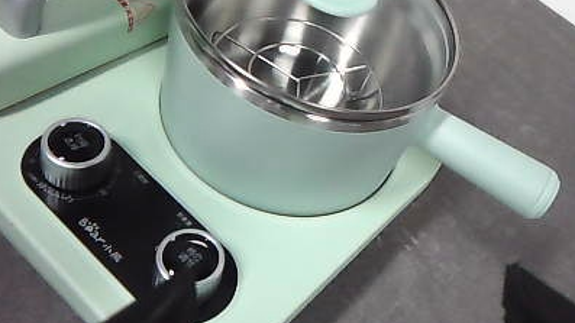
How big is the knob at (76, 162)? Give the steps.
True size ≈ 3.7 cm
Opposite edges: (76, 119), (76, 190)
Size in the image = 190 - 119 = 71 px
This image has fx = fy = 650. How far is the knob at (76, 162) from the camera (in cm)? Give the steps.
Depth = focal length * true size / size in the image = 650 * 3.7 / 71 = 33.9 cm
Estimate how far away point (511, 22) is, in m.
0.68
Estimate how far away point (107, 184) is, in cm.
34.4
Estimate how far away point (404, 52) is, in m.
0.39
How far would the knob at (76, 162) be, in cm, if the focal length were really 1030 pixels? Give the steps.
Depth = focal length * true size / size in the image = 1030 * 3.7 / 71 = 53.7 cm
